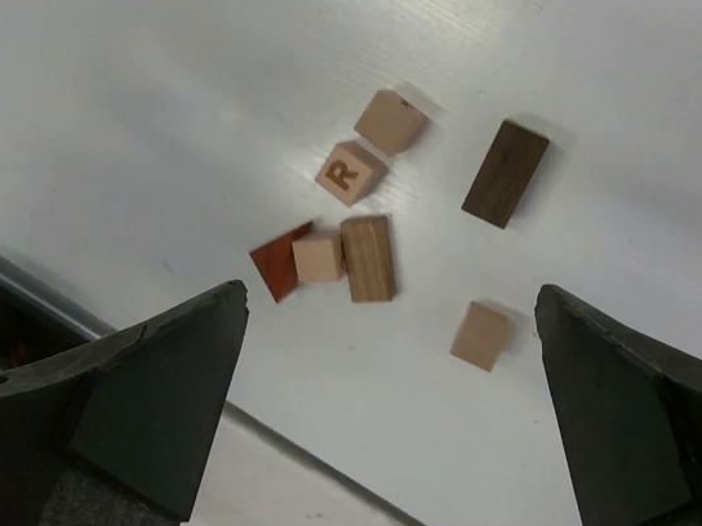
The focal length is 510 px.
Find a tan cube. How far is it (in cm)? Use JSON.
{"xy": [318, 253], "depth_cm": 34.2}
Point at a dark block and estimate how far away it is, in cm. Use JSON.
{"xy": [516, 151], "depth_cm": 29.7}
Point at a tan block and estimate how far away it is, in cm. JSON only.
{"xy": [390, 124], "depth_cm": 31.1}
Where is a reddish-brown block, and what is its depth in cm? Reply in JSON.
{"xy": [272, 259], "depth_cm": 35.3}
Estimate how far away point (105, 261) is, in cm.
42.3
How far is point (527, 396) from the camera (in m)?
0.36
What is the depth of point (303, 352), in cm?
40.0
